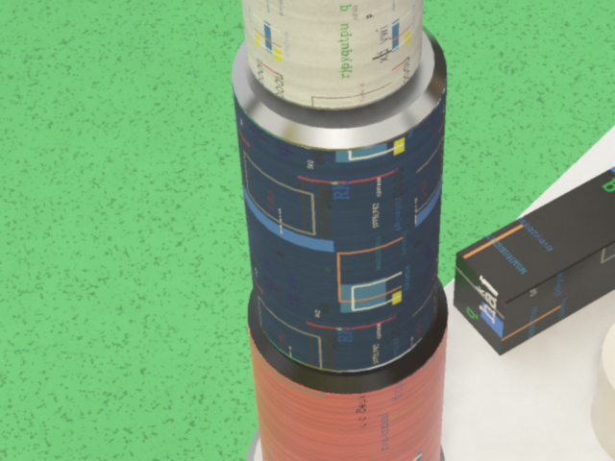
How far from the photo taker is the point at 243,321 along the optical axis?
1637 millimetres

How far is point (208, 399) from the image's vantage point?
1.573 meters

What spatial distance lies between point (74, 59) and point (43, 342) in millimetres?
440

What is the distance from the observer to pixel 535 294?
2.276 ft

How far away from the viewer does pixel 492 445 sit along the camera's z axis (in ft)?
2.244

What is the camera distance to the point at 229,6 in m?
1.966

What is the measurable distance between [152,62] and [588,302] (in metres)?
1.242

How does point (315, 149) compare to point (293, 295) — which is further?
point (293, 295)

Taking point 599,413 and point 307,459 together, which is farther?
point 599,413

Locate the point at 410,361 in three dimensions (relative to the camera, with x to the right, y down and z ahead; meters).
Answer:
(0.037, 0.047, 0.540)

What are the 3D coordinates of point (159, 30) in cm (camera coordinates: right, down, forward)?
(-18.8, -25.6, 194.1)

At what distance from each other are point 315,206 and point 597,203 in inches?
11.31

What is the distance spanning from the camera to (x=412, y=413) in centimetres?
56.0

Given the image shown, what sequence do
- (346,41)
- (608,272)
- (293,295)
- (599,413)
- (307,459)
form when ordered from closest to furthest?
(346,41) < (293,295) < (307,459) < (599,413) < (608,272)

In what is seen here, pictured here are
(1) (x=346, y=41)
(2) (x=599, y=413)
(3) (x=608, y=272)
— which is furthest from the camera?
(3) (x=608, y=272)

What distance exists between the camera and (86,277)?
66.29 inches

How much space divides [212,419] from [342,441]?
1.010 metres

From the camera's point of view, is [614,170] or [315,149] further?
[614,170]

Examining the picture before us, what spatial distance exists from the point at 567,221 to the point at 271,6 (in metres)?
0.326

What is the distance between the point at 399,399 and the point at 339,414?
0.022 meters

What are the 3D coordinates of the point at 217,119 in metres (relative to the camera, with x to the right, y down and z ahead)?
(-0.108, -0.134, 1.834)

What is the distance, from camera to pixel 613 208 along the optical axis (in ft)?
2.352

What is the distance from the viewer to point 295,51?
0.429 m
